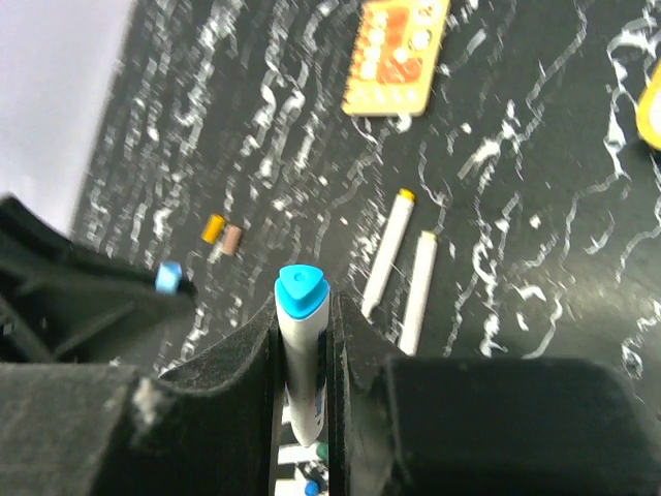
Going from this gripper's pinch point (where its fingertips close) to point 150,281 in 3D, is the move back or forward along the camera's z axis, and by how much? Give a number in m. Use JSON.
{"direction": "forward", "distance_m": 0.100}

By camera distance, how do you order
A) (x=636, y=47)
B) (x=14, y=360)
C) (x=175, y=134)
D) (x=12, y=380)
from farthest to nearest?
(x=175, y=134) → (x=636, y=47) → (x=14, y=360) → (x=12, y=380)

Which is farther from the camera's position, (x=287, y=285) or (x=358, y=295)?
(x=358, y=295)

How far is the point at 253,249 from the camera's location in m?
0.422

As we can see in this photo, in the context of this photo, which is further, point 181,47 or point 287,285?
point 181,47

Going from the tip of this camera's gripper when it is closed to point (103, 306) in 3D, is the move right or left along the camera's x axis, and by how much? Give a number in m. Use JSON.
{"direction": "left", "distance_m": 0.120}

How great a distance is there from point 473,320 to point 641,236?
0.371ft

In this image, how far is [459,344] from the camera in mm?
290

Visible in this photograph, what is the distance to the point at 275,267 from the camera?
15.78 inches

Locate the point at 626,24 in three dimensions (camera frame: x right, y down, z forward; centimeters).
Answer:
(19.2, -14.8, 26.2)

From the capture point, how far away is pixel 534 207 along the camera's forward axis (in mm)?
276

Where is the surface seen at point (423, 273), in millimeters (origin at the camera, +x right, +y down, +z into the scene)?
(70, 16, 305)

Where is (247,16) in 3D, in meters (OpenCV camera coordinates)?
(-0.102, -0.288, 0.492)

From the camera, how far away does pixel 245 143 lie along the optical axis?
45.6cm

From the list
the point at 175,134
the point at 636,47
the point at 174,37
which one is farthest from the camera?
the point at 174,37

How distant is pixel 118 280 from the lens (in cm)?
23.1

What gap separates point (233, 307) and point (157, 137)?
11.57 inches

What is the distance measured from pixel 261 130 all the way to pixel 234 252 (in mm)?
136

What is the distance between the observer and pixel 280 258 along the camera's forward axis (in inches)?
15.71

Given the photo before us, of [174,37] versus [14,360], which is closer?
[14,360]

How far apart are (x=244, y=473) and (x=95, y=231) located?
0.663 metres

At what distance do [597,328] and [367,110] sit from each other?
24.2cm

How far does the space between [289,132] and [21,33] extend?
48.7cm

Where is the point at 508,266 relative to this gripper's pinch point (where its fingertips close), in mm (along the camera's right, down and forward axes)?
(130, -7, 130)

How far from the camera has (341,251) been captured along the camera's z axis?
1.180ft

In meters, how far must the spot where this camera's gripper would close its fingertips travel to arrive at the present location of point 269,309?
0.033

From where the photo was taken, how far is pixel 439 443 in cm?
3.0
